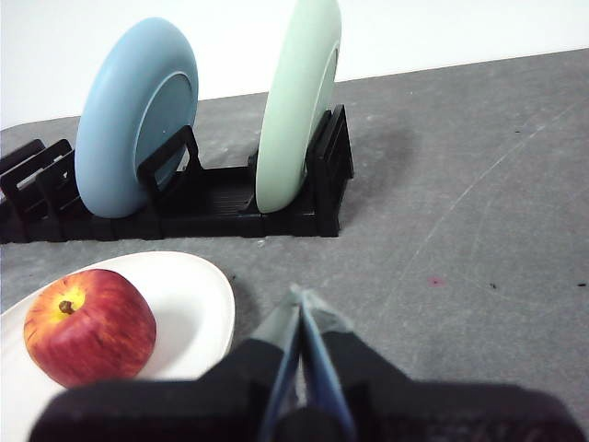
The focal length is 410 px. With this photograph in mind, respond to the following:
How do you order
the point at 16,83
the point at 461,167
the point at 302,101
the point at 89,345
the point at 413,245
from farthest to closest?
1. the point at 16,83
2. the point at 461,167
3. the point at 413,245
4. the point at 302,101
5. the point at 89,345

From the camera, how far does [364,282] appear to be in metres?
0.311

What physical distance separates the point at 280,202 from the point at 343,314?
0.357 feet

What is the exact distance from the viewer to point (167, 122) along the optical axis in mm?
412

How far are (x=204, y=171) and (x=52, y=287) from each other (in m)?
0.253

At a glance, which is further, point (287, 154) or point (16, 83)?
point (16, 83)

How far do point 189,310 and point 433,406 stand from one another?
0.280m

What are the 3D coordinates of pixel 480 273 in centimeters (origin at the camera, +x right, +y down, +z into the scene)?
(12.6, 3.8, 29.5)

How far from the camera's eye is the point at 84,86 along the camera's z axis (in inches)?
34.74

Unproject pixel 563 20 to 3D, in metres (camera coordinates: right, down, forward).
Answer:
(0.401, -0.306, 0.635)

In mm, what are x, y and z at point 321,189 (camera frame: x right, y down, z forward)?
(16, -26, 345)

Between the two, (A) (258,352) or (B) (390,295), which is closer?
(A) (258,352)

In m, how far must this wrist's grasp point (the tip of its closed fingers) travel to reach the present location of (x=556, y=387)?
0.170

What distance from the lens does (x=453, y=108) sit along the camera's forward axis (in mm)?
550

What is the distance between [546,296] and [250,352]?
24.6 cm

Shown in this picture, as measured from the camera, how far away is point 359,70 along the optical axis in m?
0.744

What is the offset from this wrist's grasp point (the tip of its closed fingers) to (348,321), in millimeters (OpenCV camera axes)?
(32, 43, 148)

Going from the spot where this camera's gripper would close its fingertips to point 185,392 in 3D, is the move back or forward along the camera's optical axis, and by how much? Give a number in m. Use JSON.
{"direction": "back", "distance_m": 0.078}

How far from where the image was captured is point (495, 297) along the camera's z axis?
274 mm

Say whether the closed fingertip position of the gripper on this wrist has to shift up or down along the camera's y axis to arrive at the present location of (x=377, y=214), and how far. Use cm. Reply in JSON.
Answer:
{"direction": "up", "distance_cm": 3.1}

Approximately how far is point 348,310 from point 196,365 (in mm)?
107

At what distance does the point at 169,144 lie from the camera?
42.8cm

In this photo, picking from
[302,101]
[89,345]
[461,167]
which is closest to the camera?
[89,345]

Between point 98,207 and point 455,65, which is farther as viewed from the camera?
point 455,65

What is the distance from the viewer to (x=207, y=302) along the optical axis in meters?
0.306

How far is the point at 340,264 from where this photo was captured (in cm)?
33.4

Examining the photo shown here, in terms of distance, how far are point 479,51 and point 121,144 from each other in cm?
59.7
